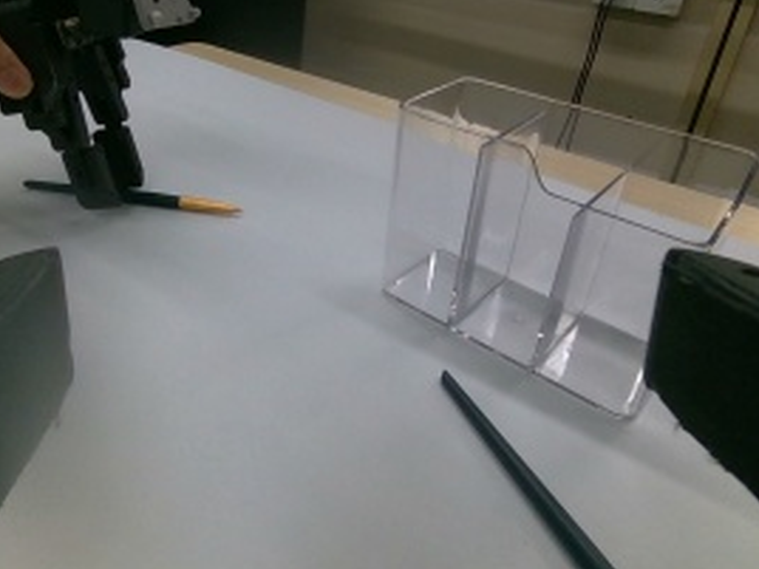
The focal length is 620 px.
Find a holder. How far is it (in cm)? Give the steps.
Position in the image: (511, 242)
Edge pixels: (479, 341), (592, 112)
Apparent size = sqrt((592 - 479)**2 + (341 - 112)**2) = 255 px
Actual size ~ 11.1 cm
Depth = focal length * actual size / apparent size = 620 * 11.1 / 255 = 27.0 cm
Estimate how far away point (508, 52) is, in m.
1.567
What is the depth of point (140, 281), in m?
0.321
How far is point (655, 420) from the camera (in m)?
0.246
